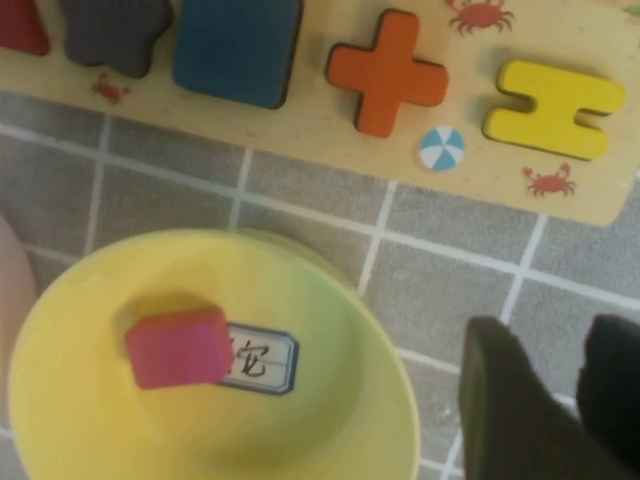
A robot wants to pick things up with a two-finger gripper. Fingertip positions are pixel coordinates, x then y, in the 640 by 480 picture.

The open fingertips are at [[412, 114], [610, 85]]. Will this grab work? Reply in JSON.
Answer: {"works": false, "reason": "finger_hits_object"}

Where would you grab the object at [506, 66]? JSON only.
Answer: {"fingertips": [[524, 185], [578, 28]]}

